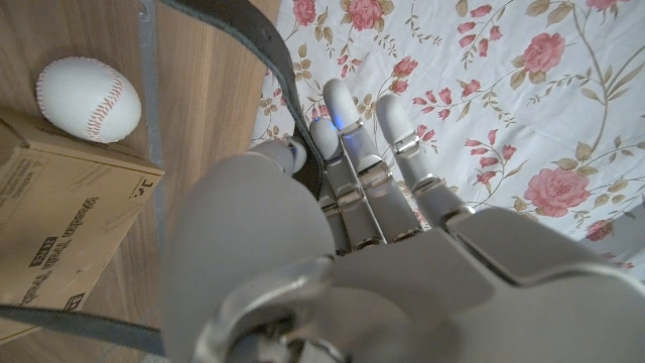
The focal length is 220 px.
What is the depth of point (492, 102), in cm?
38.4
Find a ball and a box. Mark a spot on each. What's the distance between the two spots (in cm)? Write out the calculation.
Ball: pixel (86, 95), depth ≈ 19.5 cm
Box: pixel (77, 183), depth ≈ 21.8 cm
Difference across the image ≈ 7.7 cm
Depth difference = 21.8 − 19.5 = 2.3 cm
Total distance = √(difference across the image² + depth difference²) = √(7.7² + 2.3²) = 8.0 cm
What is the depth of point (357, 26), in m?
0.417
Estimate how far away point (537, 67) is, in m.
0.343
